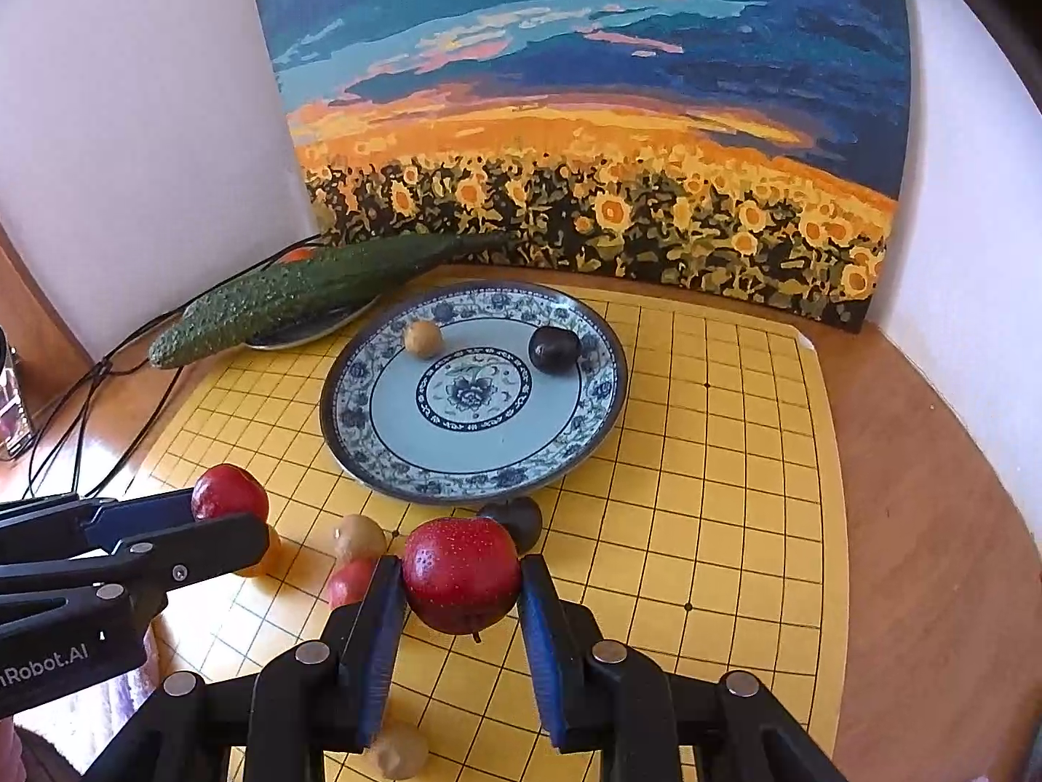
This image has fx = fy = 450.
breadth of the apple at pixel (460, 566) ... 2.9 cm
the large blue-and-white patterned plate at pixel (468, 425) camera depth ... 24.3 cm
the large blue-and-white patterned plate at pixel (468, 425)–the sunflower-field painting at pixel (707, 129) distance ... 25.1 cm
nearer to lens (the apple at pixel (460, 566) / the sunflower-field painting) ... the apple
